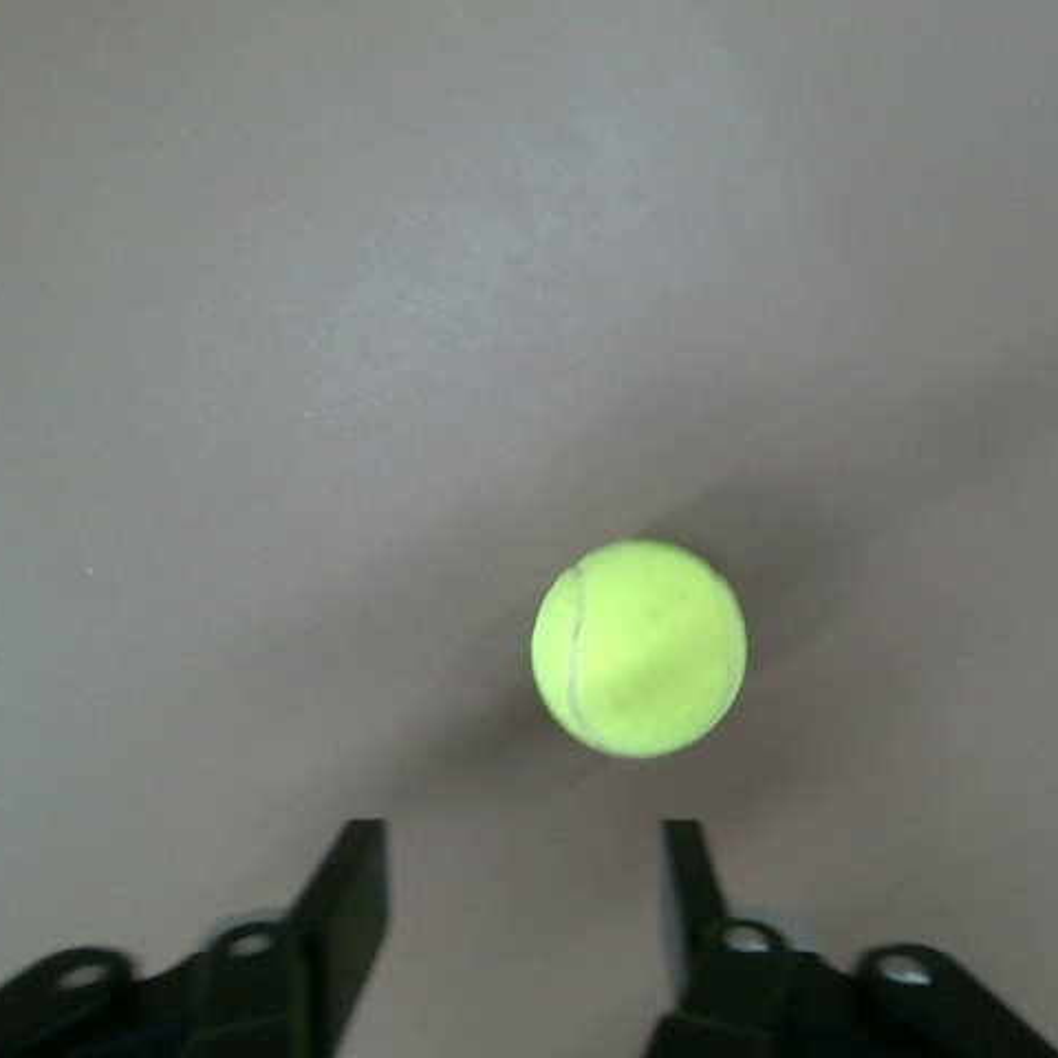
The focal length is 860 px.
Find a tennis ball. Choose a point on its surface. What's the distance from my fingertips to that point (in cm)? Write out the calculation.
Where the fingertips would meet: pixel (521, 861), depth ~ 16.4 cm
Tennis ball: pixel (640, 629), depth ~ 24.3 cm
Forward = object depth - fingertip depth = 24.3 - 16.4 = 7.9 cm
Right of the fingertips ~ 2.9 cm
Down from the fingertips ~ -3.7 cm
Straight-line distance = sqrt(forward**2 + right**2 + down**2) = sqrt(7.9**2 + 2.9**2 + (-3.7)**2) = 9.2 cm
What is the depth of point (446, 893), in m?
0.301
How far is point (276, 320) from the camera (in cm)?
27.0
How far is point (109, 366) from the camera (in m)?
0.271
